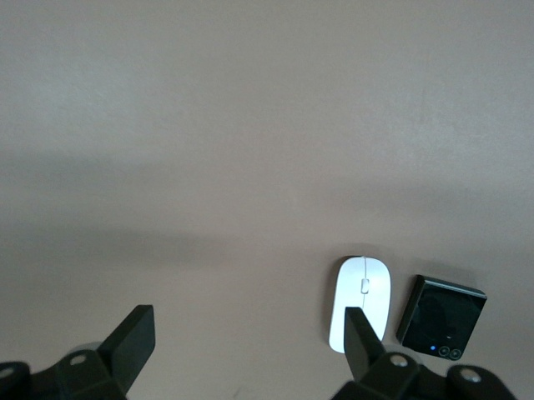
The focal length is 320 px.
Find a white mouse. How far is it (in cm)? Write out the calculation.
Position in the image: (364, 281)
Edges: (334, 302), (388, 309)
Apparent size = √((388 − 334)² + (309 − 302)²) = 54 px
True size ≈ 5.6 cm
Distance = focal length × true size / apparent size = 320 × 5.6 / 54 = 33.2 cm
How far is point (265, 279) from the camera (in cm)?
34.7
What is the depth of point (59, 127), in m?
0.321
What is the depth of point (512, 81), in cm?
31.2
